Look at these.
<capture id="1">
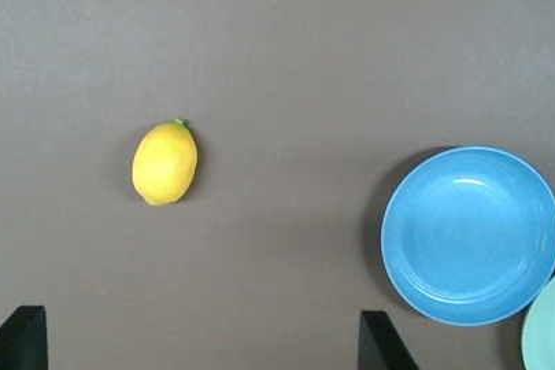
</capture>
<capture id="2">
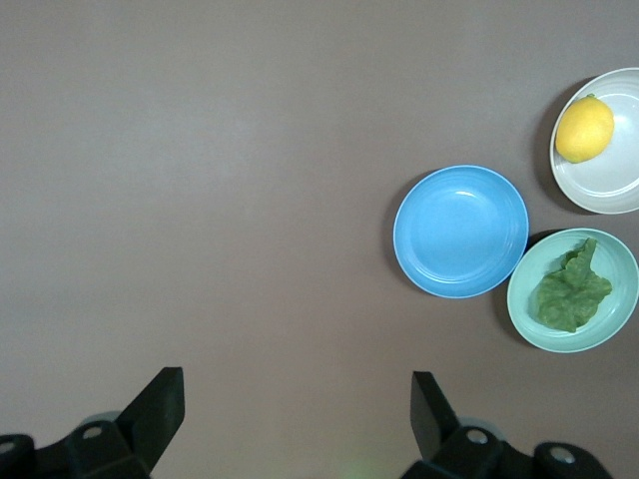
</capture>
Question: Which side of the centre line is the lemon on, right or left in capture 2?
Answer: right

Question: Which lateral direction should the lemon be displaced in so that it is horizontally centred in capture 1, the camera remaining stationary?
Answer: right

